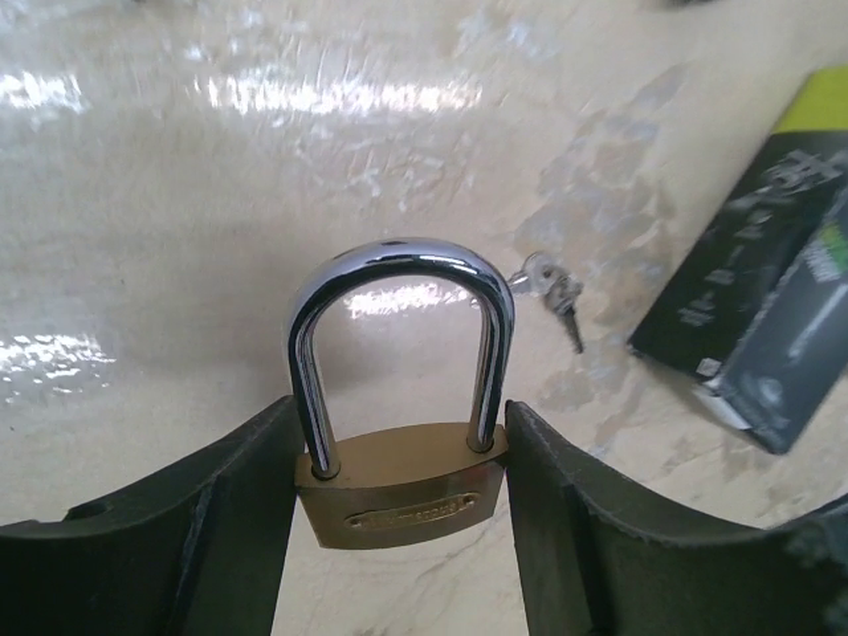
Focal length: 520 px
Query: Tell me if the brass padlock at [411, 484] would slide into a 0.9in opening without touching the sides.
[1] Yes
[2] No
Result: [2]
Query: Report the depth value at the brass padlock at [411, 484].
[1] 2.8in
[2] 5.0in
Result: [2]
